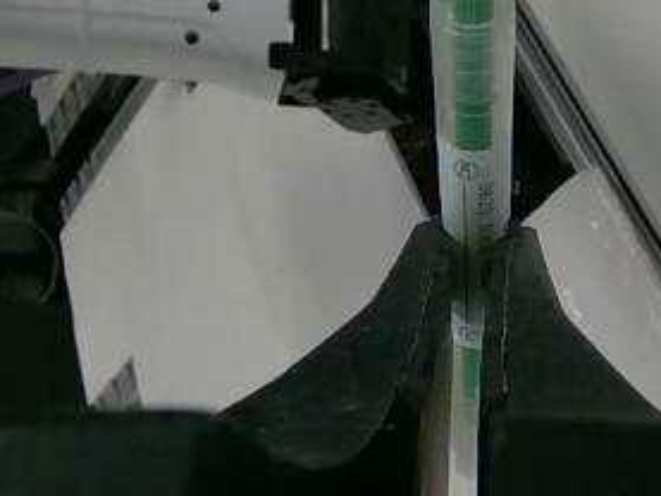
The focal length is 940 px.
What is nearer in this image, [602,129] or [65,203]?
[602,129]

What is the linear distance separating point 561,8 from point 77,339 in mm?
651

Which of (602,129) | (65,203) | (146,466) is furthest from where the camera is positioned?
(65,203)

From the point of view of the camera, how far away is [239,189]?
79.9cm

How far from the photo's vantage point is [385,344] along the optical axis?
9.7 cm

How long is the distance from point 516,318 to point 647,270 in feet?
1.268

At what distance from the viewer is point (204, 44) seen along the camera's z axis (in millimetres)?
467

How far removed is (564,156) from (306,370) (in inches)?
17.68

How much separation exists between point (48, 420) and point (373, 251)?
0.616 meters

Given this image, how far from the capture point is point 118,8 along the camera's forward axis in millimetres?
460

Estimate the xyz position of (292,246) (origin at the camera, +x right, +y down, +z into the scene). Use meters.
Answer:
(-0.027, -0.002, 0.731)

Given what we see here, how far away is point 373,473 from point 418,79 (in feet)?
1.606

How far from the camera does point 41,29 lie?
45.7cm

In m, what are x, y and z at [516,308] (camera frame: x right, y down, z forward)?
(0.021, 0.007, 0.104)

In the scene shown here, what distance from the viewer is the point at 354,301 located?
2.185ft

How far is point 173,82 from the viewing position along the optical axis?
90.4 cm

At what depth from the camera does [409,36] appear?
498 millimetres

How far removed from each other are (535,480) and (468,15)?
0.262 ft

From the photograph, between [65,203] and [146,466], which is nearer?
[146,466]

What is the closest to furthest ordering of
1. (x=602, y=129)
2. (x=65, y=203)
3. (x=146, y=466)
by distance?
(x=146, y=466), (x=602, y=129), (x=65, y=203)

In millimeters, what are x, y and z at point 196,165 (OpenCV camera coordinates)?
(-114, -74, 858)

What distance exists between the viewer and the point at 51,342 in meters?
1.866
